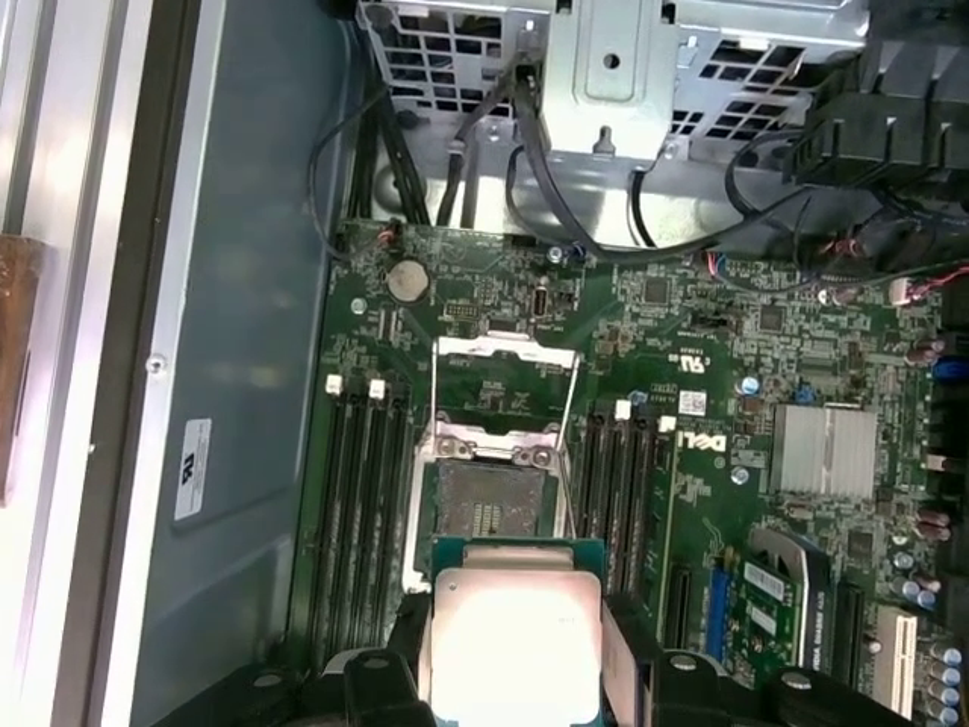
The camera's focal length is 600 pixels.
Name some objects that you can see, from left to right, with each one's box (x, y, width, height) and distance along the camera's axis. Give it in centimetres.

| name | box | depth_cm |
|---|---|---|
| green motherboard | [291, 221, 646, 461] | 29.6 |
| black cable | [306, 85, 80, 177] | 26.8 |
| black memory slot | [319, 394, 47, 265] | 29.0 |
| black memory slot | [345, 401, 43, 247] | 29.2 |
| black memory slot | [369, 398, 41, 246] | 29.0 |
| black cable | [436, 62, 80, 165] | 31.7 |
| black cable | [513, 83, 292, 182] | 23.0 |
| black memory slot | [606, 423, 24, 171] | 28.6 |
| black memory slot | [625, 418, 29, 182] | 28.6 |
| black cable | [628, 170, 29, 78] | 30.6 |
| black memory slot | [663, 563, 29, 87] | 28.4 |
| black cable | [724, 130, 78, 103] | 28.7 |
| silver heatsink | [771, 404, 107, 94] | 28.1 |
| black memory slot | [831, 580, 35, 109] | 27.8 |

